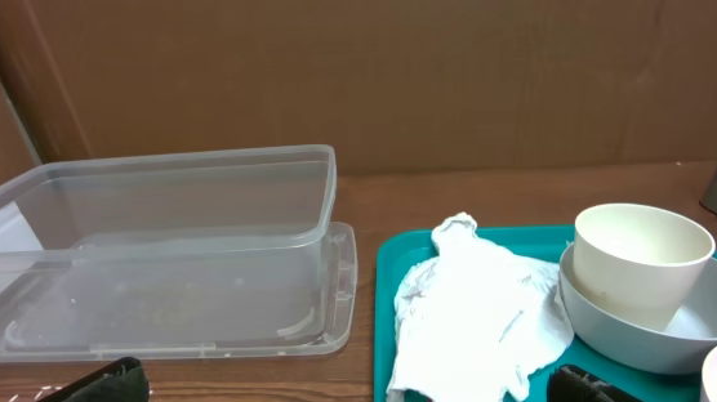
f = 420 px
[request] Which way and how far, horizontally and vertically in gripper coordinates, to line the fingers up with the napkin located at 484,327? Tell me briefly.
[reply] Shift 9.8 cm right and 12.3 cm down.
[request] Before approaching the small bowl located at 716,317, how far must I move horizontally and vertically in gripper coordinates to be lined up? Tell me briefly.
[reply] You'd move 26.3 cm right and 11.2 cm down.
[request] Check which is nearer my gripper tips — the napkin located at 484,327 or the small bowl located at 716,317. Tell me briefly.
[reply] Should be the napkin.
